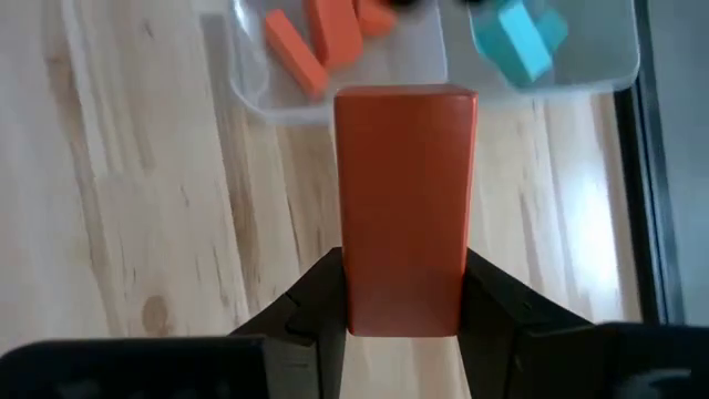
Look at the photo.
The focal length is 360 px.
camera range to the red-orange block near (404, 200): 3.0 inches.
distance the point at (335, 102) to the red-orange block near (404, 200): 1.0 inches.
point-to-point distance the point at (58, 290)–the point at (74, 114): 4.9 inches.
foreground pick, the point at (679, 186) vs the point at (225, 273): The point at (225, 273).
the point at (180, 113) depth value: 10.6 inches.
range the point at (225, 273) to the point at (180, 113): 5.0 inches.
